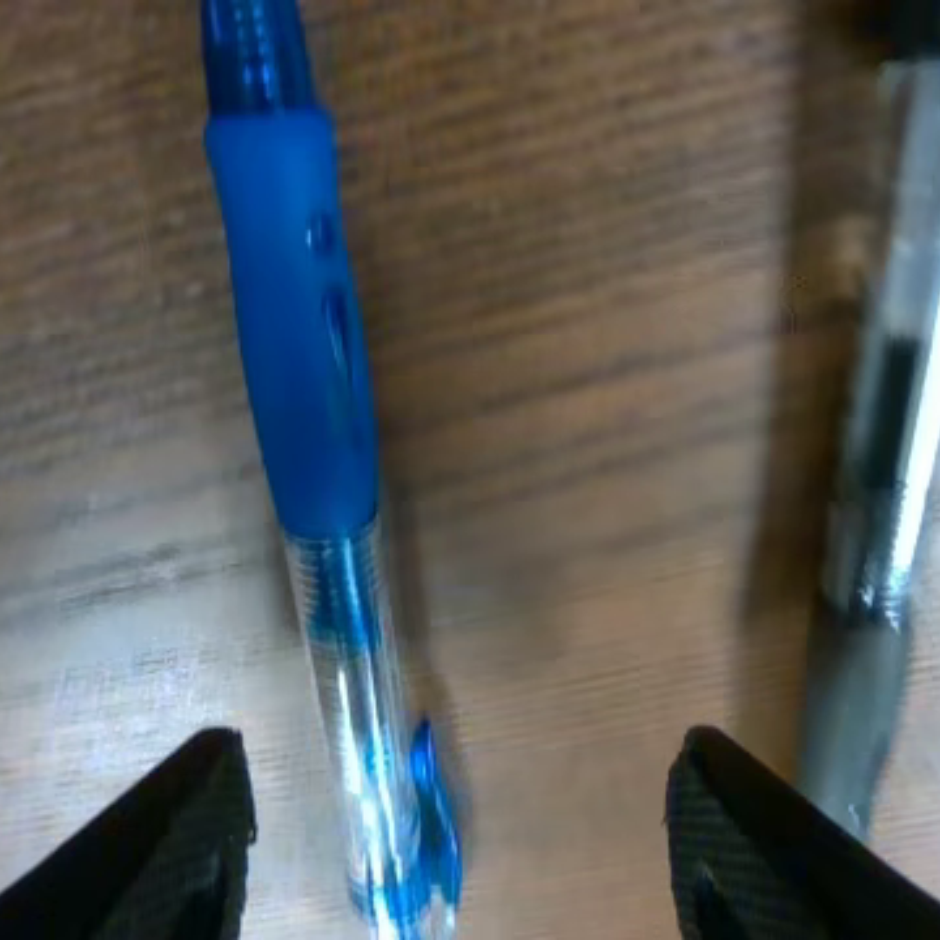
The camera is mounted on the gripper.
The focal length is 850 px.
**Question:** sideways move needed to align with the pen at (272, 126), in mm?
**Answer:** 16 millimeters left

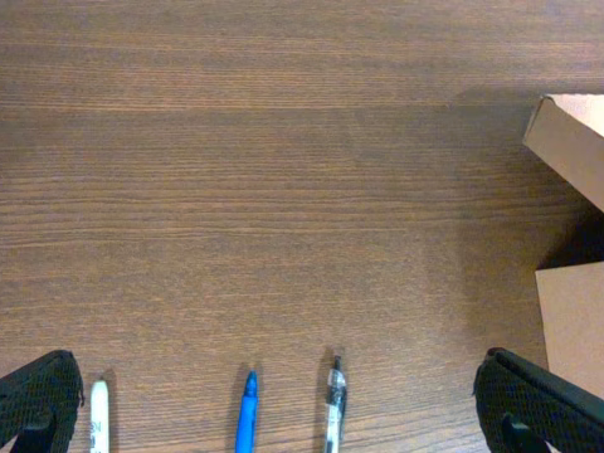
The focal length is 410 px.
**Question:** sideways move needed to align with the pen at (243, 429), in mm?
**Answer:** 28 millimeters left

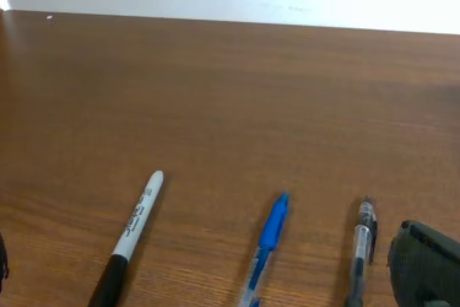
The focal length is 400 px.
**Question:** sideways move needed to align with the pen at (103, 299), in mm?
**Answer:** 61 millimeters left

